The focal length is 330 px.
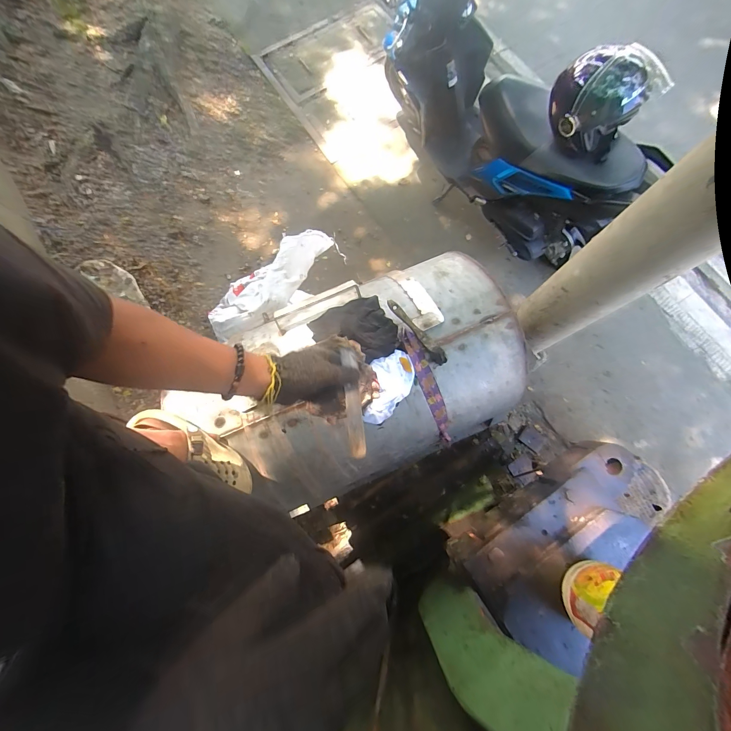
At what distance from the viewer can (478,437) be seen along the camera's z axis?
1.682 meters

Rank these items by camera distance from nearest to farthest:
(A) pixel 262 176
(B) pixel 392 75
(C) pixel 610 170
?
(C) pixel 610 170
(B) pixel 392 75
(A) pixel 262 176

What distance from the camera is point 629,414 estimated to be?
182.3 centimetres

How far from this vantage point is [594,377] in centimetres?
199.7

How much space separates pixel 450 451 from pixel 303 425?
1193 mm

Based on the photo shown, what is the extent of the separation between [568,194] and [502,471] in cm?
122.4

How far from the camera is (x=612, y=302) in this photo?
805 millimetres

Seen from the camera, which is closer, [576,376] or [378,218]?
[576,376]

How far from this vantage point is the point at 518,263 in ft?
6.229

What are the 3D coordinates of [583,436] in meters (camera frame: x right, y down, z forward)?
(1.133, 0.371, 1.701)

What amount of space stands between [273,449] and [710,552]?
24.99 inches

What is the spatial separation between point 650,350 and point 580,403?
0.484m

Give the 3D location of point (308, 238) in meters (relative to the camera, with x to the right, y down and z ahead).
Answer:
(-0.267, -0.595, 1.535)

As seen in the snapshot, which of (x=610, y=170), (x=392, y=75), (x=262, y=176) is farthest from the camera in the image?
(x=262, y=176)

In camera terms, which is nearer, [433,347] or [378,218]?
[433,347]

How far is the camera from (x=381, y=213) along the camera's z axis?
225.5cm

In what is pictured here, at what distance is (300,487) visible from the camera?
28.92 inches

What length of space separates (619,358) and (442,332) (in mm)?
1817

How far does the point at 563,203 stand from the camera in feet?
5.213

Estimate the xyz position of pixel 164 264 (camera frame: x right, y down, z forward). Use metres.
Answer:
(-1.197, -0.600, 1.950)

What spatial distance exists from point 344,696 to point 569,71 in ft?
5.900

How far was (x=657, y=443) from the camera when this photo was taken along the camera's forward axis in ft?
5.695

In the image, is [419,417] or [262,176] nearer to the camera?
[419,417]
